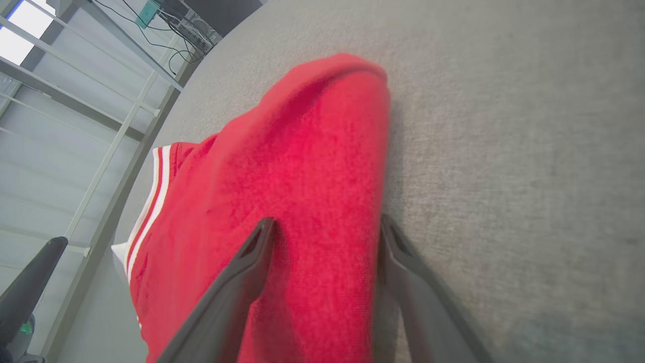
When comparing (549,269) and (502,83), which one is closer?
(549,269)

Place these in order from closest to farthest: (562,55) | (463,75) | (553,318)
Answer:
(553,318)
(562,55)
(463,75)

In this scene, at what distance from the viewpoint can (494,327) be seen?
0.228 feet

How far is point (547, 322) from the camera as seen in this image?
63mm

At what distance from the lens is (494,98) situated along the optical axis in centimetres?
9.4

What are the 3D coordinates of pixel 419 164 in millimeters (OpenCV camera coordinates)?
(40, -7, 102)

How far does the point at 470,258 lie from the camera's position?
0.260 feet

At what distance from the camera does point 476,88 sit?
100 mm

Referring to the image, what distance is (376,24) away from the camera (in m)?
0.160

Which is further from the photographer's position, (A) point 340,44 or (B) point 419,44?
(A) point 340,44

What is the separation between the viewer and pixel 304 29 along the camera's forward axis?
228 millimetres

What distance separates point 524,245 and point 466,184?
0.026 meters

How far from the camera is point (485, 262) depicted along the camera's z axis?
77mm

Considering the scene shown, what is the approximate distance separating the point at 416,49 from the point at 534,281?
0.116 meters

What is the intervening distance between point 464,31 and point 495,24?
0.013m

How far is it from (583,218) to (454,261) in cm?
3.7

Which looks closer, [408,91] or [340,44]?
[408,91]

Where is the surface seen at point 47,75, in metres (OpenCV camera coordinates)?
(-1.377, -0.528, 1.161)

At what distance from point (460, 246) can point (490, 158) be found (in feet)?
0.109

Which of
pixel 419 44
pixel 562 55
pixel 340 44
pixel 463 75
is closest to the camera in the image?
pixel 562 55

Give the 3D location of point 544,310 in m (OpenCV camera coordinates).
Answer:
(0.061, 0.035, 0.065)

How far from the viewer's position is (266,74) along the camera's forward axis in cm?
23.8

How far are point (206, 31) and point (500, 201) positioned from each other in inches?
48.31
